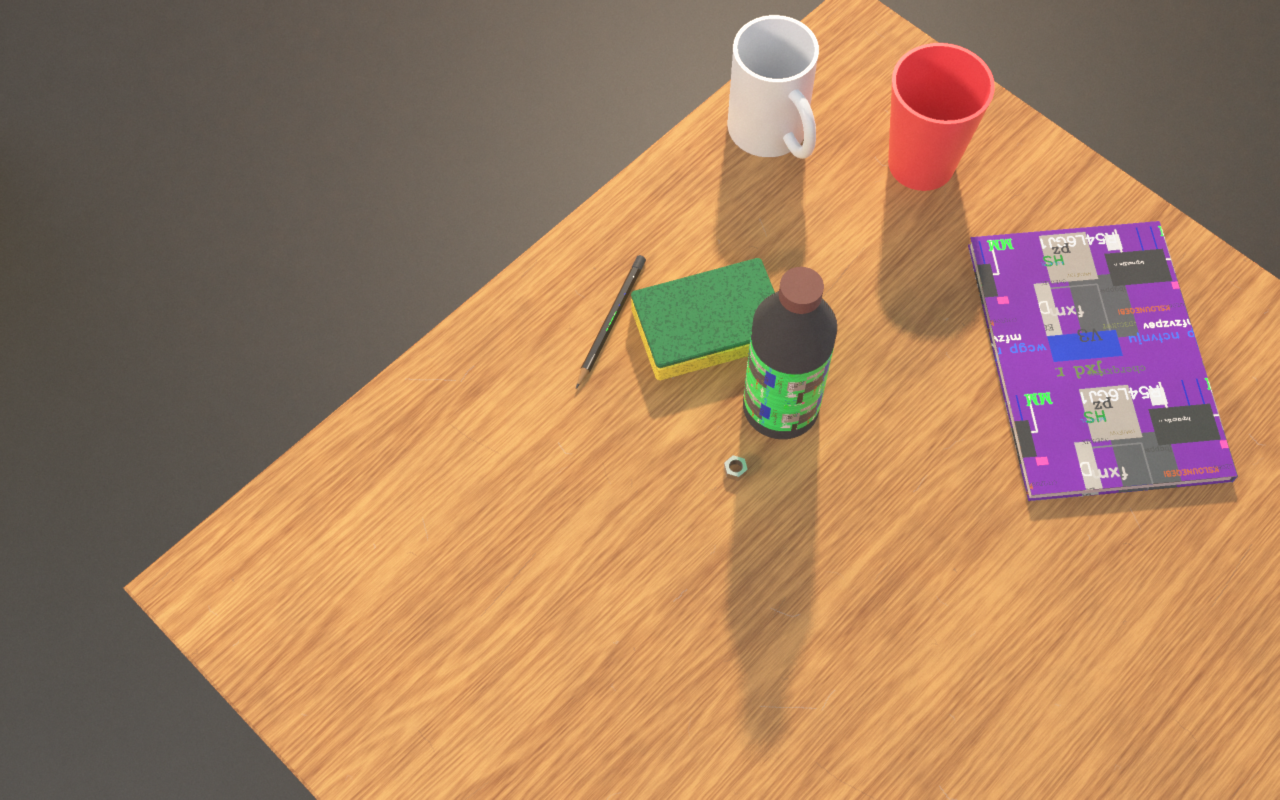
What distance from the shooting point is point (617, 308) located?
1224 millimetres

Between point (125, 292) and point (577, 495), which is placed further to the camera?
point (125, 292)

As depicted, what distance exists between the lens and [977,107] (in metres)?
1.232

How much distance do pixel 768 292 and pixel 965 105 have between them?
0.234m

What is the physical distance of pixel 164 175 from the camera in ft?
6.784

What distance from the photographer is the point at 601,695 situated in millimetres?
1085

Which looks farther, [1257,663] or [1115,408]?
[1115,408]

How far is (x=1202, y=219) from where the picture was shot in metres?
2.028

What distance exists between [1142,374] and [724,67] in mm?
1097

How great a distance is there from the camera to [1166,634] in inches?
43.47

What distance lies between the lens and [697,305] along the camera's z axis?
3.945 ft

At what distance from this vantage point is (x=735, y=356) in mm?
1203

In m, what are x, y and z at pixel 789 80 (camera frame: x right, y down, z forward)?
(0.120, -0.257, 1.213)

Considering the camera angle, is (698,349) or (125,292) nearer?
(698,349)

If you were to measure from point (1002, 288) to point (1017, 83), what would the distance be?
1005mm

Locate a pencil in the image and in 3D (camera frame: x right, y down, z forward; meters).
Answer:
(611, 318), at (-0.023, -0.066, 1.219)

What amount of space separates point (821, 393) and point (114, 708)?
3.310 feet

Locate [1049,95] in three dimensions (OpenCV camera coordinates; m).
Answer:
(0.576, -0.428, 2.124)

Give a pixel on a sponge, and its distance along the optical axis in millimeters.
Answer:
(700, 317), 1197 millimeters
